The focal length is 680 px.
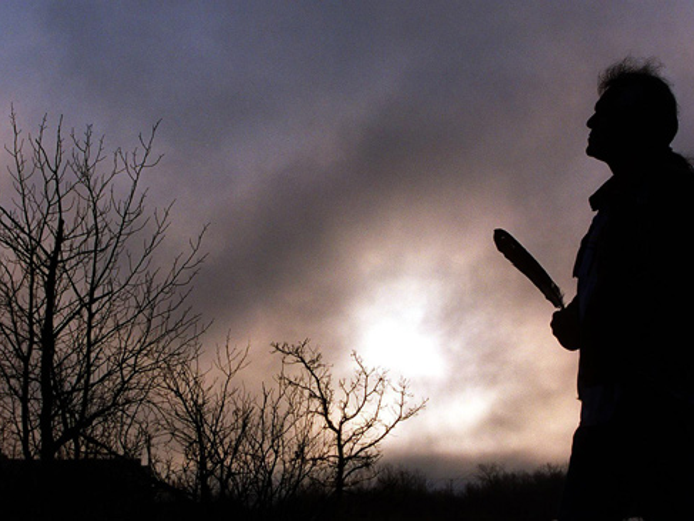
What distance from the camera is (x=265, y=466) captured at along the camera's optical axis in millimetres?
8532

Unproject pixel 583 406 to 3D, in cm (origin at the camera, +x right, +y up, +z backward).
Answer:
(67, -41, -188)

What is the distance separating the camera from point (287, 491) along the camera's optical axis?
861 cm

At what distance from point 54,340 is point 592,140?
5989mm

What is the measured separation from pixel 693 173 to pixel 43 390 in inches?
245

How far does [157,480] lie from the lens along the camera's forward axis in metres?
8.64

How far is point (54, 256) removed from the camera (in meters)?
7.12

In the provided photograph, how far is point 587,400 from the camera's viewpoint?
1.86 metres

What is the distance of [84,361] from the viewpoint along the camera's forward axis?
6.94m

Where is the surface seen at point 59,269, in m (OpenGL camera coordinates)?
(-2.96, -0.09, -7.12)

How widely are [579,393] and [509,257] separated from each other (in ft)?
2.10

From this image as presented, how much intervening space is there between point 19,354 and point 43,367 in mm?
409

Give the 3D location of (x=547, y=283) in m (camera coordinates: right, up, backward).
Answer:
(0.72, -0.08, -2.40)

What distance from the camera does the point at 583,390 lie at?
189cm

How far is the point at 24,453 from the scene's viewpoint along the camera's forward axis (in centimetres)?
674

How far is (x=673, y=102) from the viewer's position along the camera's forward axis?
2055mm
